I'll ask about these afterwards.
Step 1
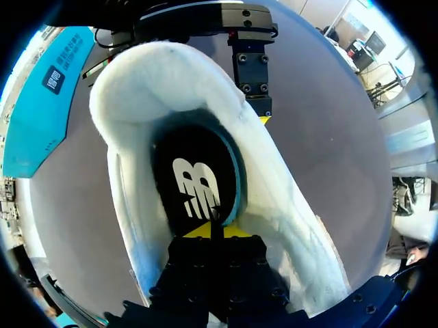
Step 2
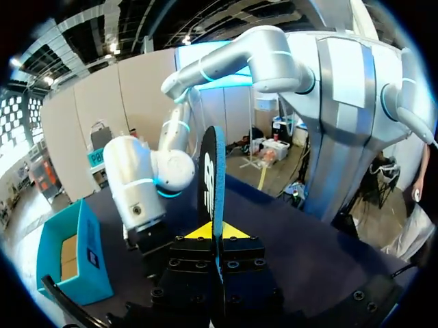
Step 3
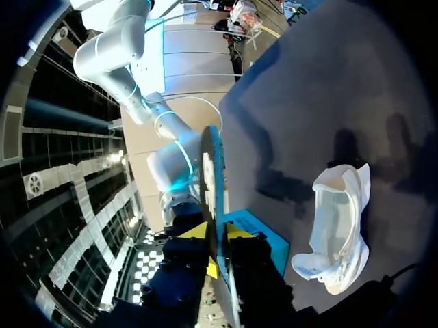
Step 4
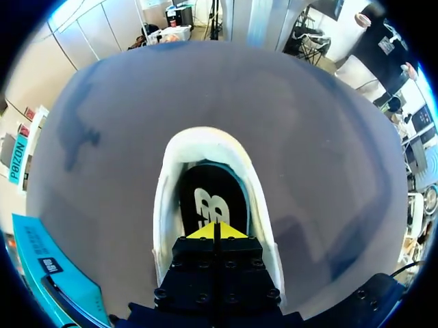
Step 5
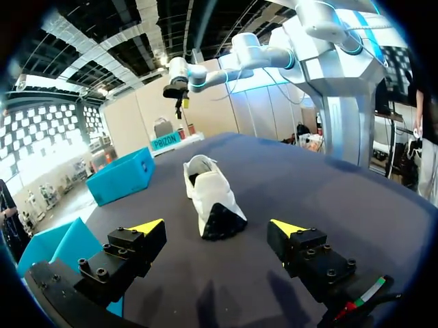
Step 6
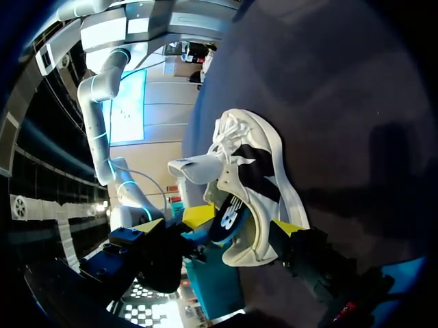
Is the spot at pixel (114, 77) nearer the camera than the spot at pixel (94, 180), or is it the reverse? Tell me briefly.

The spot at pixel (114, 77) sits closer.

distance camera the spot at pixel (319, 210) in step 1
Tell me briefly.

It's about 5.5 inches away.

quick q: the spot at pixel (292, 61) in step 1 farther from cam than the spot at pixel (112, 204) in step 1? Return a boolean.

true

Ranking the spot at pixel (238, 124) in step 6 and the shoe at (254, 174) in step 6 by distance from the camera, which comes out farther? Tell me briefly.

I'd go with the spot at pixel (238, 124) in step 6.

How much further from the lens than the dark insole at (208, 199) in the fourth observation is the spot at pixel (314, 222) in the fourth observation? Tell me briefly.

Estimated 2.5 inches.

